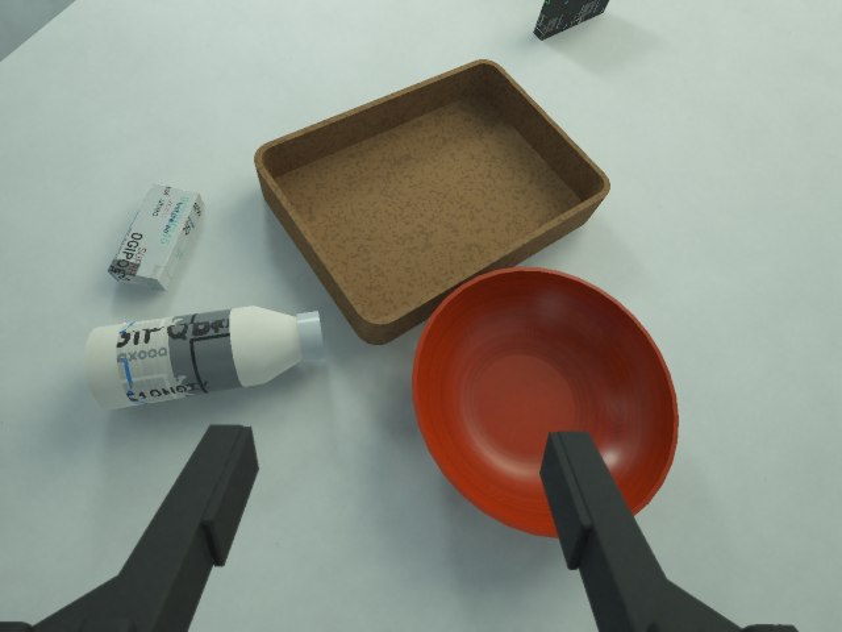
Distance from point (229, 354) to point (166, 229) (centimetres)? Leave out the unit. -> 11.7
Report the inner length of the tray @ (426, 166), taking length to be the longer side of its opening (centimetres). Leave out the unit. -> 21.3
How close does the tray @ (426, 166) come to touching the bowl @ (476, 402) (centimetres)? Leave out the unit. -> 0.6
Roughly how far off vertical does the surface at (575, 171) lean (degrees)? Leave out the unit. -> 0
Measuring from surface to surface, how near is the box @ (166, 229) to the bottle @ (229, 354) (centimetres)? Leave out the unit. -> 3.4
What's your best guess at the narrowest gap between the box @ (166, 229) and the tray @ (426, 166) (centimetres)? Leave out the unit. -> 4.2
